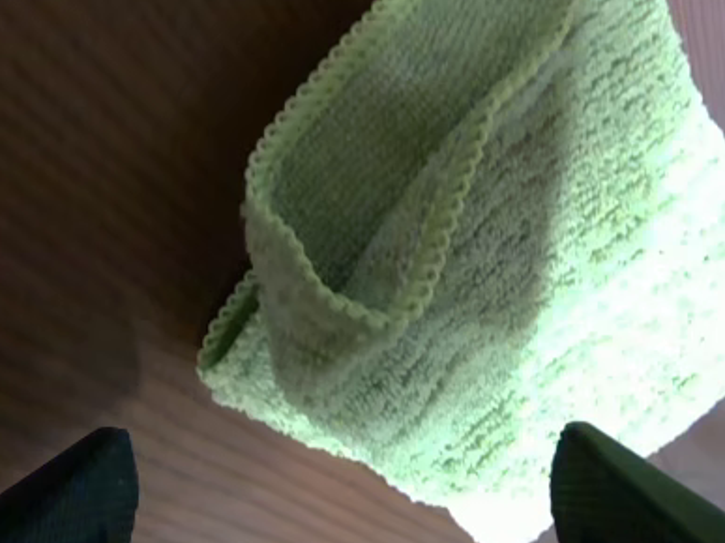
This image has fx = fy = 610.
(1) how far is the cloth at (x=512, y=283) in front of gripper along the direction its pointing
Roughly is fine.
Solution: 3 cm in the pointing direction.
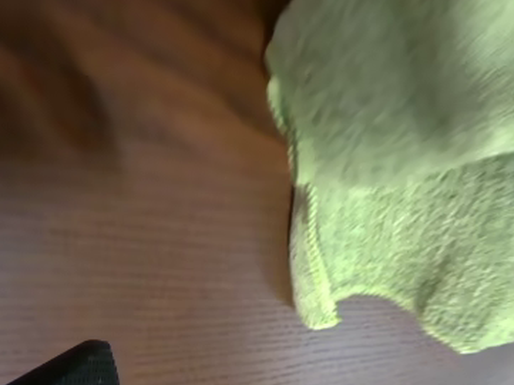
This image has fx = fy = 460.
(2) how far is the cloth at (x=476, y=83) in front of gripper along the direction its pointing
Roughly is fine.
Solution: 6 cm in the pointing direction.
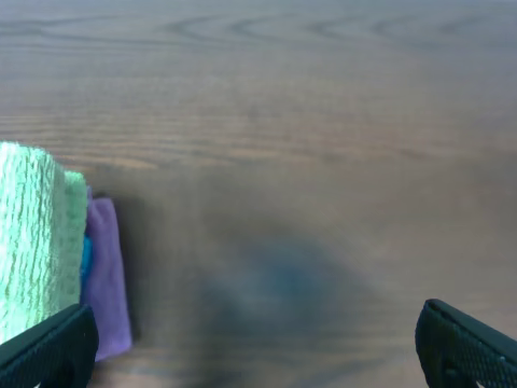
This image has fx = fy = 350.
(3) how far is the purple cloth at (x=105, y=286) in front of gripper along the direction its pointing
Roughly is fine.
Solution: 11 cm in the pointing direction.
